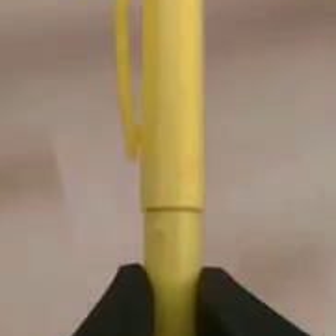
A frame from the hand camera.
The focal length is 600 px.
Q1. Can you measure pixel (329, 261) to the yellow pen at (162, 117)? Roughly is fine.
A1. Approx. 26 centimeters

Q2. Can you measure pixel (216, 203) to pixel (218, 61)? Roughly is fine.
A2. Approx. 7 centimeters

Q3. Can you measure pixel (170, 274) to pixel (50, 286)? Roughly is fine.
A3. Approx. 17 centimeters

Q4. Can you measure pixel (162, 264) to pixel (21, 181)? Roughly is fine.
A4. Approx. 16 centimeters

Q5. Measure how much further back pixel (21, 181) is relative to pixel (162, 264). Roughly is fine.
A5. Approx. 15 centimeters

Q6. So how far away from us is the yellow pen at (162, 117) in this picture? Roughly is fine.
A6. Approx. 10 centimeters

Q7. What's farther from the viewpoint: pixel (170, 274) or pixel (216, 203)?
A7. Pixel (216, 203)

Q8. Depth to pixel (50, 286), please. Roughly is fine.
A8. Approx. 25 centimeters

